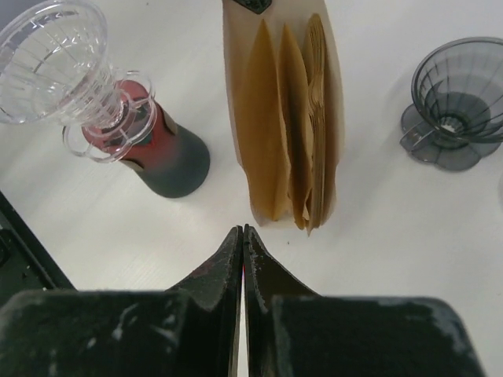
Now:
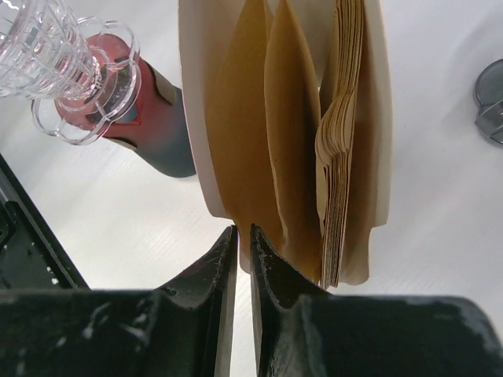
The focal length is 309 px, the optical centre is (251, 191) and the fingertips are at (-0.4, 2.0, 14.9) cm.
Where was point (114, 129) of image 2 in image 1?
[132, 151]
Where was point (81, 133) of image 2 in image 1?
[104, 155]
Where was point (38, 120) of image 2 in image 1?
[68, 144]
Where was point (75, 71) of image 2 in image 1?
[111, 105]
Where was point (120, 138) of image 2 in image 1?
[133, 160]
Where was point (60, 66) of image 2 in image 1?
[104, 101]
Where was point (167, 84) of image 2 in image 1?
[170, 120]
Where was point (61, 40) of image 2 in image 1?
[109, 84]
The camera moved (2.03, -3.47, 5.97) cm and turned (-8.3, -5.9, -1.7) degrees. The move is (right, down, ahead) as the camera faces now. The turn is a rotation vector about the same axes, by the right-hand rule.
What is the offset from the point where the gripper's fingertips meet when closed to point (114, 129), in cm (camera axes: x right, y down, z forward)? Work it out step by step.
In image 1: (132, 151)
Lens distortion: small
With the camera's turn undone = (132, 151) rotated by (8.3, 5.9, 1.7) degrees = (166, 103)
Parallax in x = 166 − 114 = 52 px
Pixels from centre = 166 − 251 = -85 px
Depth = (focal length × move right − pixels from centre × move ahead) / parallax = (309 × 2.03 − (-85) × 5.97) / 52 = (627.27 − (-507.45)) / 52 = 1134.72 / 52 = 21.8 cm
Right of the camera = (x − centre x) × depth / focal length = (114 − 251) × 21.8 / 309 = -9.7 cm
Down from the camera = (y − centre y) × depth / focal length = (129 − 191) × 21.8 / 309 = -4.4 cm
From the fingertips = (right, down, depth) − fingertips = (-9.7, -4.4, 21.8) − (-0.4, 2.0, 14.9) = (-9.3, -6.4, 6.9) cm
Between the fingers? no
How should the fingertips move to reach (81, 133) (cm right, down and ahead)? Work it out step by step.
In image 1: (104, 155)
Lens distortion: small
With the camera's turn undone = (104, 155) rotated by (8.3, 5.9, 1.7) degrees = (140, 107)
Parallax in x = 140 − 81 = 59 px
Pixels from centre = 140 − 251 = -111 px
Depth = (focal length × move right − pixels from centre × move ahead) / parallax = (309 × 2.03 − (-111) × 5.97) / 59 = (627.27 − (-662.67)) / 59 = 1289.94 / 59 = 21.9 cm
Right of the camera ≈ -12.2 cm
Down from the camera ≈ -4.1 cm
From the fingertips = (right, down, depth) − fingertips = (-12.2, -4.1, 21.9) − (-0.4, 2.0, 14.9) = (-11.8, -6.1, 7.0) cm
Between the fingers? no
